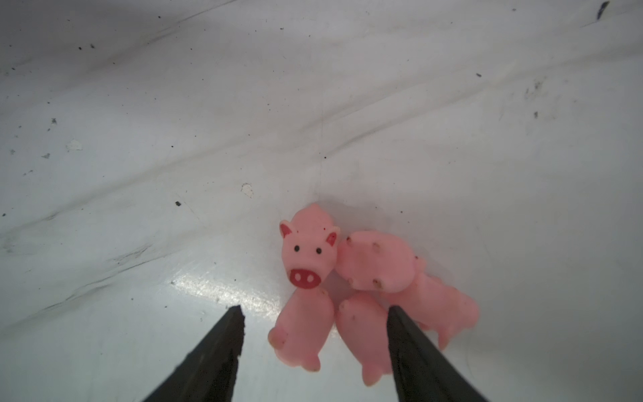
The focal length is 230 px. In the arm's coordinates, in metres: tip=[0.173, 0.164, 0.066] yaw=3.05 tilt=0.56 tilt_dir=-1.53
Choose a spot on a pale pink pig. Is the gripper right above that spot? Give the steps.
Pale pink pig: pixel (360, 317)
Where the gripper would land: (316, 289)
Error right in the image ~ 0.025 m
Error up in the image ~ -0.013 m
Image right, in the arm's axes = (cos(yaw), sin(yaw)) = (cos(3.05), sin(3.05)) = (-0.996, 0.091)
Image up, in the arm's axes = (-sin(yaw), cos(yaw)) = (-0.091, -0.996)
Move = error right * image right + error up * image up = 0.025 * (-0.996, 0.091) + (-0.013) * (-0.091, -0.996) = (-0.024, 0.015) m
Goal = tip + move = (0.173, 0.164) + (-0.024, 0.015) = (0.149, 0.179) m
Length of the move = sqrt((-0.024)**2 + 0.015**2) = 0.028 m
Lined up (within 0.02 m)? 0.028 >= 0.02, so no
